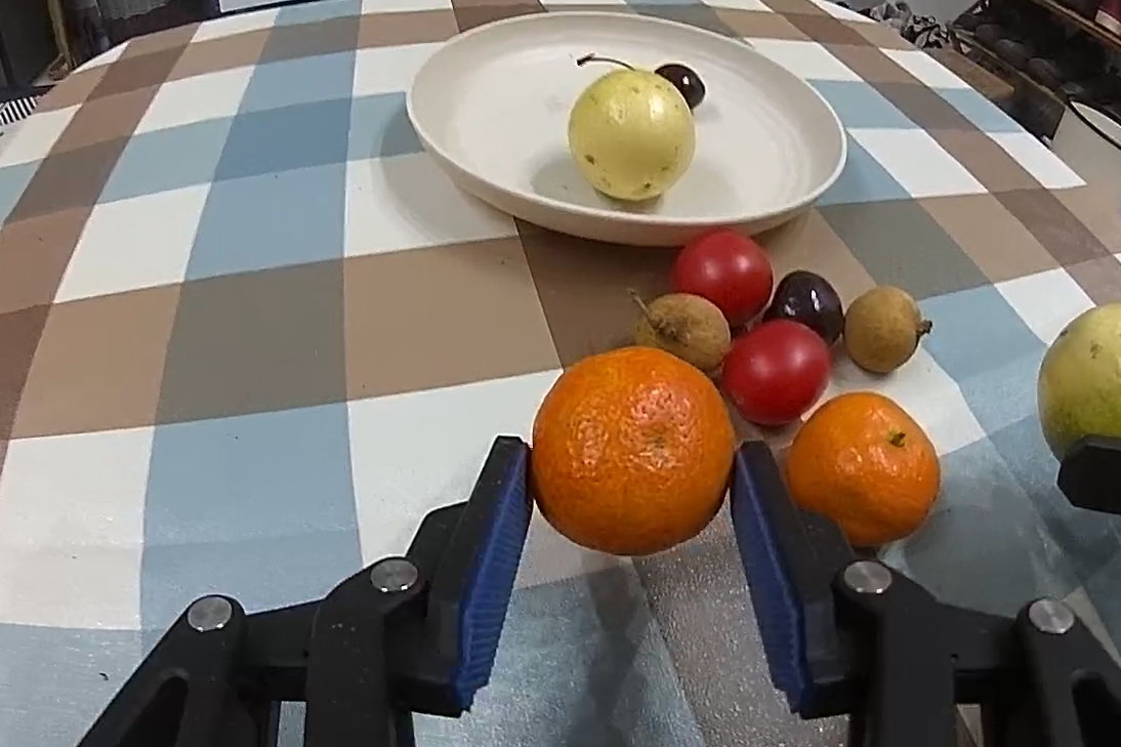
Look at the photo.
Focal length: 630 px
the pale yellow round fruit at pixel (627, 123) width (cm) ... 4.7
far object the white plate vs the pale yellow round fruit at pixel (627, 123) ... white plate
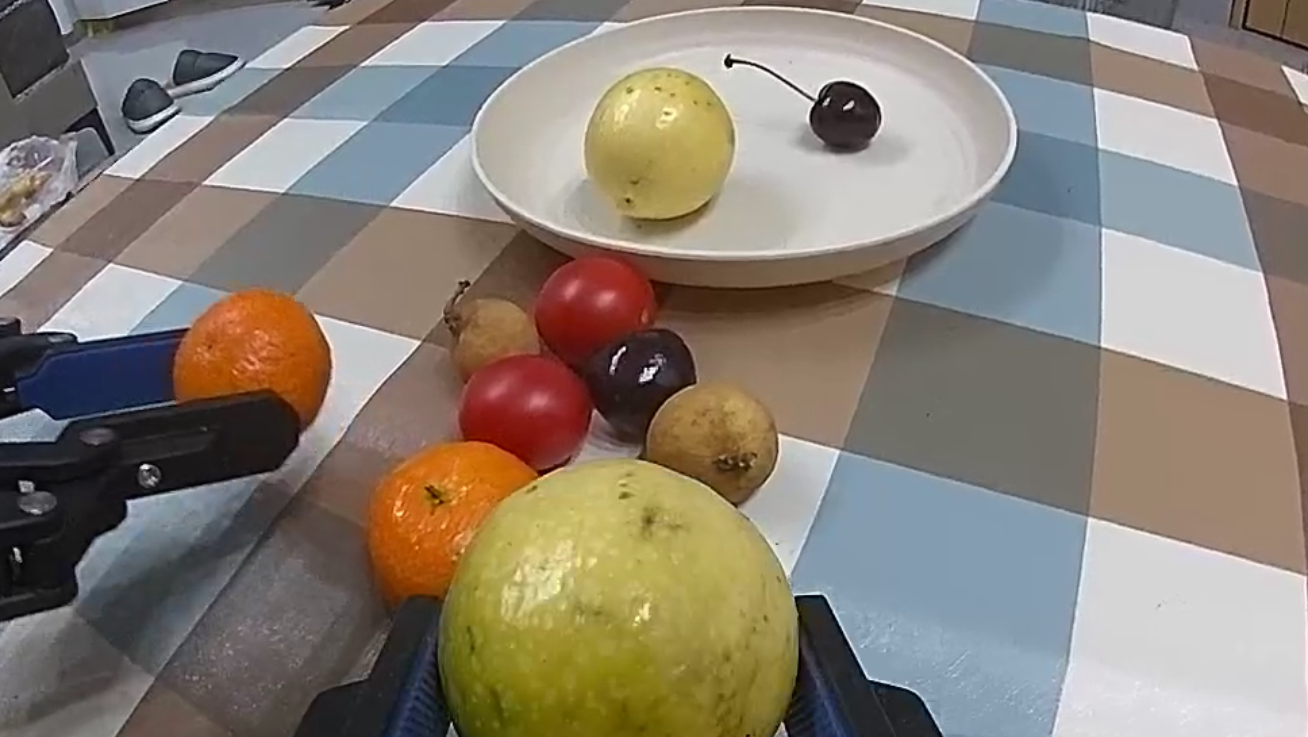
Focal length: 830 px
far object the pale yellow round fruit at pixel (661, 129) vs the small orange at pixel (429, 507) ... pale yellow round fruit
